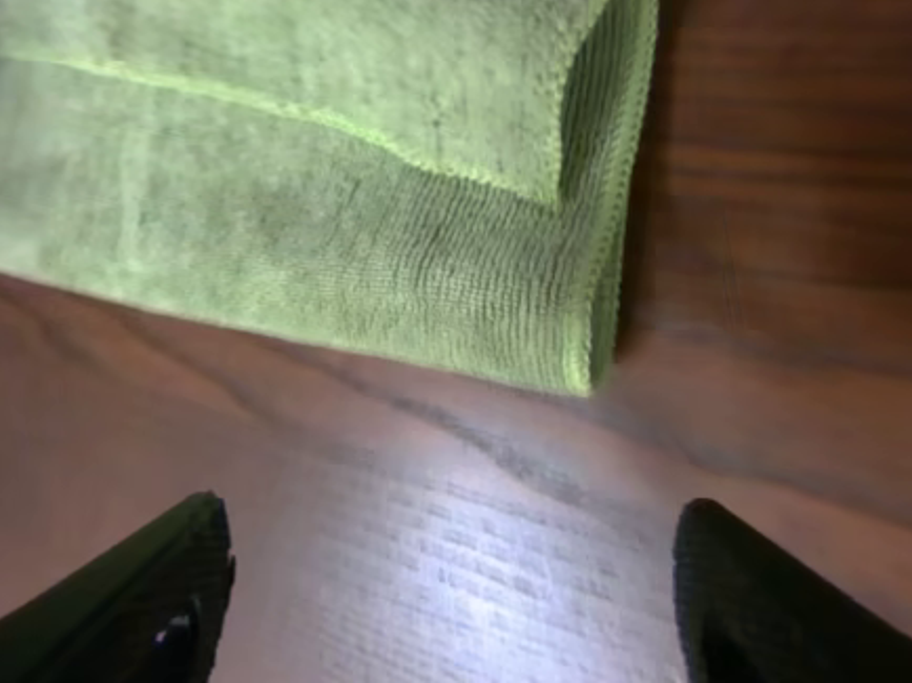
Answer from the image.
lateral and vertical fingertip move to the lime-green cloth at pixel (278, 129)	4.6 cm to the left / 3.7 cm up
the lime-green cloth distance from lens	18.1 cm
